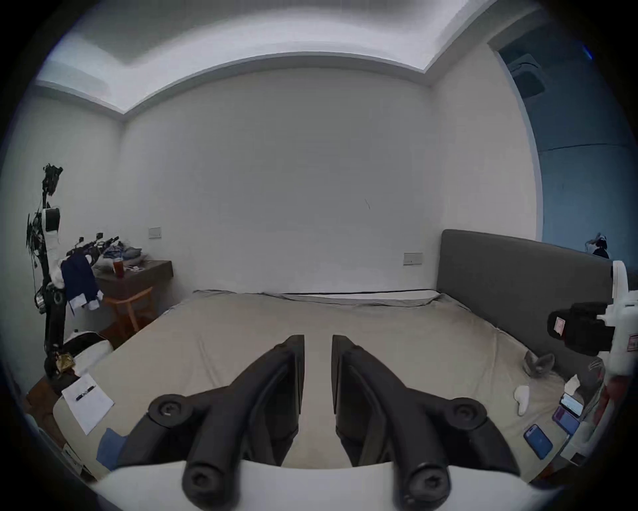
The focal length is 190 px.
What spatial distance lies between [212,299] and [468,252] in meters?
1.796

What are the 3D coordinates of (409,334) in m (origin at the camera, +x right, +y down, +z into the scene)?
(0.438, 0.383, 0.806)

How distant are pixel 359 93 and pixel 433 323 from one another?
1.681 meters

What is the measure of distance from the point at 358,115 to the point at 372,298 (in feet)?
4.453

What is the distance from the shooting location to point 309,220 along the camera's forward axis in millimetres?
1283

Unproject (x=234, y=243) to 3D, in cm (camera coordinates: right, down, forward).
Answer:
(-62.7, -9.8, 129.9)

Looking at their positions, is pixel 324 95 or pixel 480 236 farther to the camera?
pixel 324 95

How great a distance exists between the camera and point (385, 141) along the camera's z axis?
118.0 cm

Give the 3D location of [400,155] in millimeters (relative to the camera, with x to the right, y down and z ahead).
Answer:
(607, -753, 1201)

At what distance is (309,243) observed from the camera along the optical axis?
4.306 ft

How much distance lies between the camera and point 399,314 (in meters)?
1.012

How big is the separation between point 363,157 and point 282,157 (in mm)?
567

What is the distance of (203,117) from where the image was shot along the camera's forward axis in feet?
3.557

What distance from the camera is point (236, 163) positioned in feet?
3.892

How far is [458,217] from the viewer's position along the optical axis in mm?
1248

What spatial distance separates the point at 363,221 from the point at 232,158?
106.6 cm

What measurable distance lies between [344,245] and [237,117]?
4.238ft

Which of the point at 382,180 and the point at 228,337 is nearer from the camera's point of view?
the point at 228,337

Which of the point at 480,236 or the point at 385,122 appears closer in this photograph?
the point at 480,236

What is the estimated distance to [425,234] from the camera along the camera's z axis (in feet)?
4.333

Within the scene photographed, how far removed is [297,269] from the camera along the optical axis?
53.10 inches
